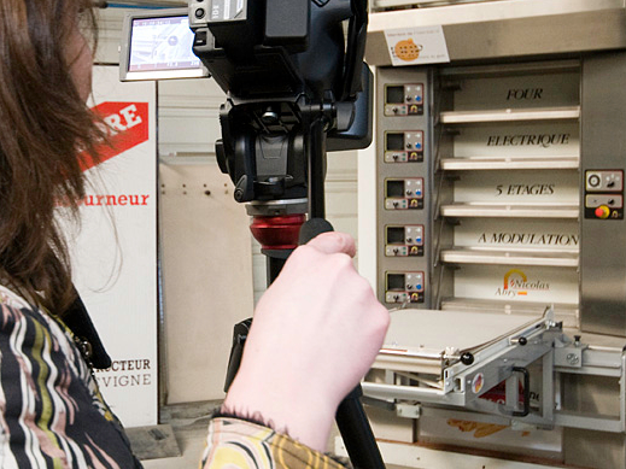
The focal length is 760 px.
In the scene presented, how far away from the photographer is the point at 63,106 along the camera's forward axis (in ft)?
2.23

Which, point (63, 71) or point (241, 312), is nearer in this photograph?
point (63, 71)

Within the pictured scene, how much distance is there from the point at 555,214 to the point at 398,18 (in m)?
1.06

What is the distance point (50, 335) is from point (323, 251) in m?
0.26

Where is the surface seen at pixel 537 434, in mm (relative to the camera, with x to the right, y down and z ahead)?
(936, 847, 3417)

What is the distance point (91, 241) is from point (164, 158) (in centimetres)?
73

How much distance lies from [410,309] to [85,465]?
2.91 m

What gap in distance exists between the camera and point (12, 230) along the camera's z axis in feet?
2.07

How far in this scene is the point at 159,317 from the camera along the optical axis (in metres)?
4.18

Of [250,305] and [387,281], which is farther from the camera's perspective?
[250,305]

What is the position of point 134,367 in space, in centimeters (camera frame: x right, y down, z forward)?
(-92, 68, 386)

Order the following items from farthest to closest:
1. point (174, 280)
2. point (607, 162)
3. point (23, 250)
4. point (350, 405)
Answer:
point (174, 280), point (607, 162), point (350, 405), point (23, 250)

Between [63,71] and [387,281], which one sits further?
[387,281]

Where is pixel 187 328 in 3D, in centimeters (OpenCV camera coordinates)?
(-70, 53, 423)

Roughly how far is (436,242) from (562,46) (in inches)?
39.3

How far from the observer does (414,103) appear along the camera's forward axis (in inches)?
138

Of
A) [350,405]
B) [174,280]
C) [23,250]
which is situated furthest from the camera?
[174,280]

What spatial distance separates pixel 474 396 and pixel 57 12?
205 centimetres

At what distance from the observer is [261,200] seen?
1080 millimetres

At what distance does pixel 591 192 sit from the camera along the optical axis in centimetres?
331

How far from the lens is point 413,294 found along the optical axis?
11.7ft

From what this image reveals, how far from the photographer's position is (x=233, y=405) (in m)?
0.60

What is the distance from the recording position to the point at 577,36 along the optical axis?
3.12m
